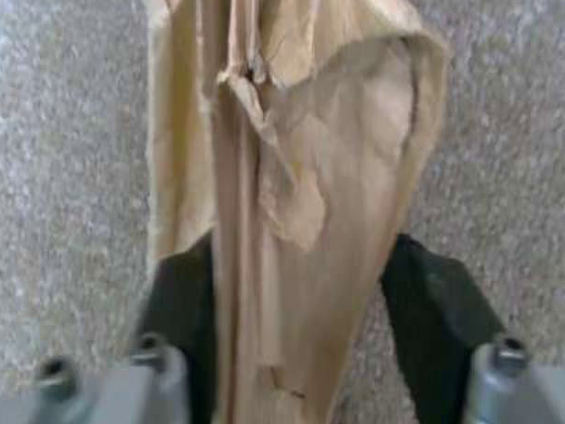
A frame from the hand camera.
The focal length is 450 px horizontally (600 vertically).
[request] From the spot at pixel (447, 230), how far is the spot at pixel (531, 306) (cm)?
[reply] They're about 3.2 centimeters apart.
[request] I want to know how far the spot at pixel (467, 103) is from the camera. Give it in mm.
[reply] That's 147 millimeters.
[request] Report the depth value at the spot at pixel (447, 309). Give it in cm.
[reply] The camera is 9.7 centimeters from the spot at pixel (447, 309).
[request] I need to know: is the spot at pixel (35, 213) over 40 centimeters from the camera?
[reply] No
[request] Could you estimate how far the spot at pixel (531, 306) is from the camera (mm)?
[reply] 145 millimeters or so.
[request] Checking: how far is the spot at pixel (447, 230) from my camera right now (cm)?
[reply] Depth: 14.8 centimeters.
